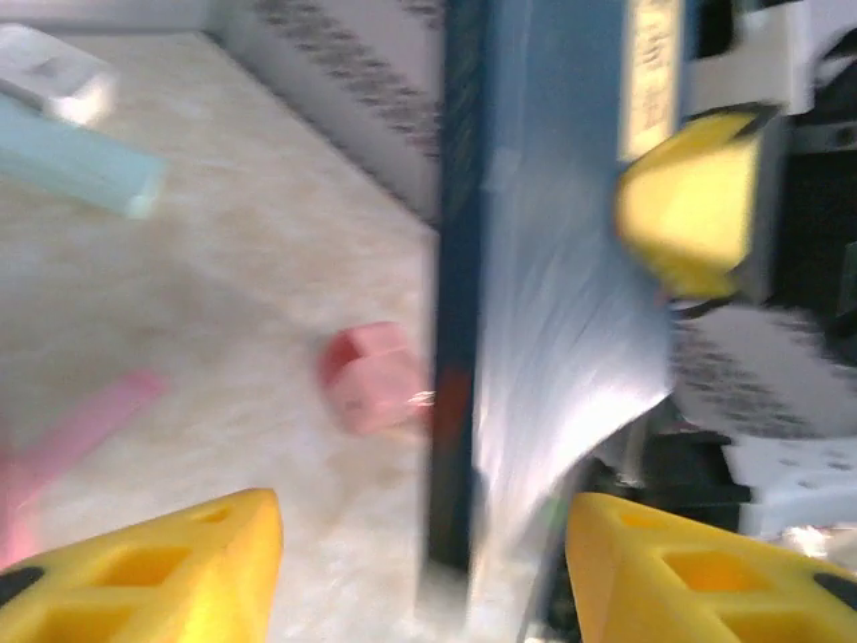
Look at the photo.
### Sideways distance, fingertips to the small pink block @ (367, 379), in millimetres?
left: 42 millimetres

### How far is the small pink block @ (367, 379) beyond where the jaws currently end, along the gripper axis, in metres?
approx. 0.274 metres

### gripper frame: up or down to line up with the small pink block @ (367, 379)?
down

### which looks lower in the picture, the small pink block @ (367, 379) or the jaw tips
the jaw tips

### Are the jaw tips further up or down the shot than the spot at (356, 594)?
up

